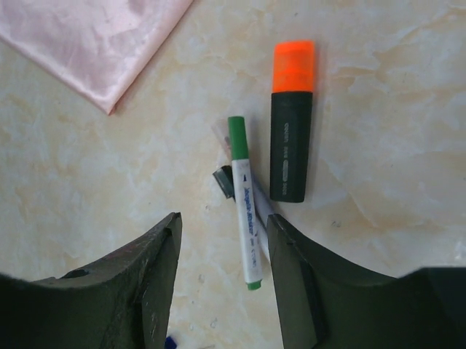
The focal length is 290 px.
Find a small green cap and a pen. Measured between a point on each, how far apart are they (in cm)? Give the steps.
Small green cap: pixel (253, 286), depth ≈ 20.0 cm
Pen: pixel (240, 152), depth ≈ 19.6 cm
Gap in the image plane ≈ 9.5 cm
Depth gap = 20.0 − 19.6 = 0.4 cm
Total distance = √(gap in the image plane² + depth gap²) = √(9.5² + 0.4²) = 9.5 cm
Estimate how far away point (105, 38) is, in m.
0.27
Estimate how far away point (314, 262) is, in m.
0.08
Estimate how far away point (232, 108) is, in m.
0.22
